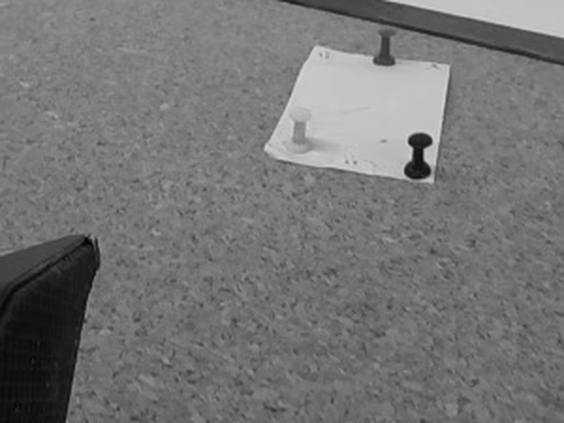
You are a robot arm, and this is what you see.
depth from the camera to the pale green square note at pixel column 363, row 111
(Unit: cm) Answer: Approx. 24.4 centimetres.
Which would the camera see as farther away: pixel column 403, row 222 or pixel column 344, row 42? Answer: Pixel column 344, row 42.
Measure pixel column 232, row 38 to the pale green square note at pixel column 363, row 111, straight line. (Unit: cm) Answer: Approx. 7.3 centimetres.
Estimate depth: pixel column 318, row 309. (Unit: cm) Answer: Approx. 17.2 centimetres.
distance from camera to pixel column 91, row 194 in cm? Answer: Approx. 20.8 centimetres.
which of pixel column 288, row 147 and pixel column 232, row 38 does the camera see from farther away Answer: Pixel column 232, row 38.
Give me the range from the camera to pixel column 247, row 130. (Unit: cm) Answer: Approx. 23.4 centimetres.
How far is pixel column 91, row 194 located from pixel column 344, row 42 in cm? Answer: Approx. 12.6 centimetres.
